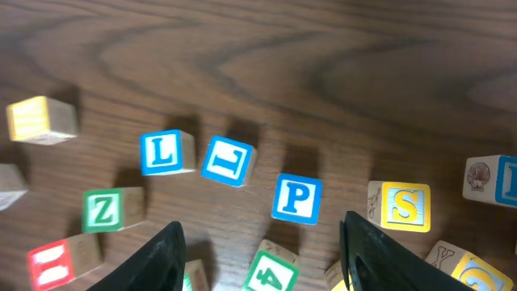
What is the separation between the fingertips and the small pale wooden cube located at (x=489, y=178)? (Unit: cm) Roughly 16.8 cm.
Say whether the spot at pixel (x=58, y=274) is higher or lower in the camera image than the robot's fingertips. The spot at pixel (x=58, y=274) is lower in the camera image.
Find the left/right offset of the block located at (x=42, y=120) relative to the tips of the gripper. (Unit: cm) Probably 16.8 cm left.
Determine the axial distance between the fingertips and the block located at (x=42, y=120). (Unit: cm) Around 11.9 cm forward.
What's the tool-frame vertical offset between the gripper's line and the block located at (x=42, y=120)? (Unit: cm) I'd say 0.4 cm up.
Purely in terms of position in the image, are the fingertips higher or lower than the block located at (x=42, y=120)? In the image, the fingertips appear lower than the block located at (x=42, y=120).
